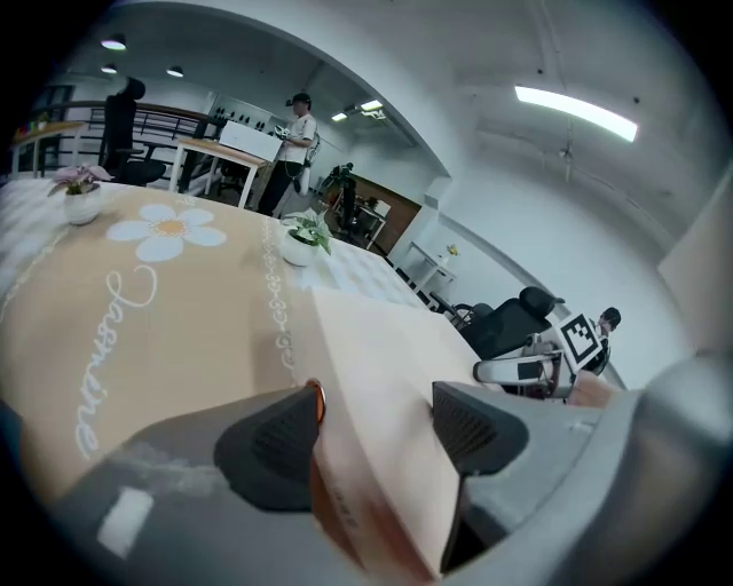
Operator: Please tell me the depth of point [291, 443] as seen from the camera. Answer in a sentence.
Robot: Looking through the camera, point [291, 443] is about 6 cm away.
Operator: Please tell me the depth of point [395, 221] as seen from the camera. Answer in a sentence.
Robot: Looking through the camera, point [395, 221] is about 363 cm away.
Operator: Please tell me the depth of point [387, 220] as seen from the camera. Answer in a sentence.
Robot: Looking through the camera, point [387, 220] is about 380 cm away.
